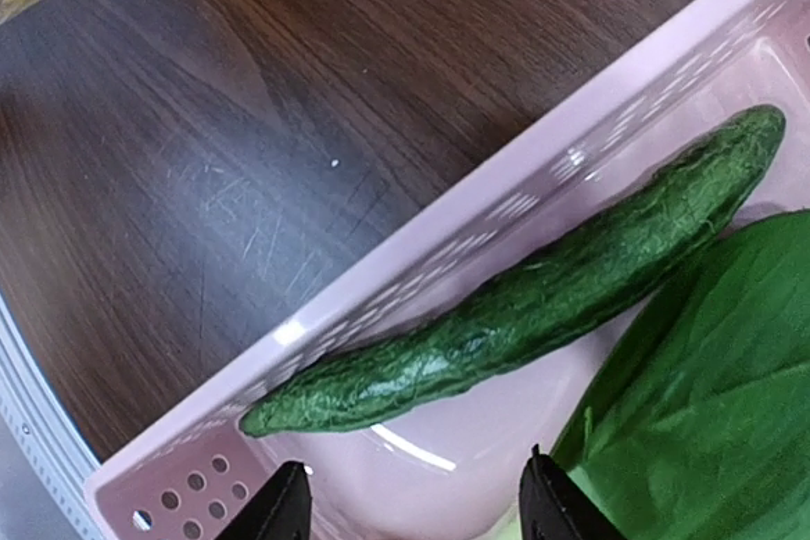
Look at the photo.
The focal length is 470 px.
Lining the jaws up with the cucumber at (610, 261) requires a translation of 0.05m to the right and 0.03m up.
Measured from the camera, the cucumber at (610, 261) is 0.11m away.
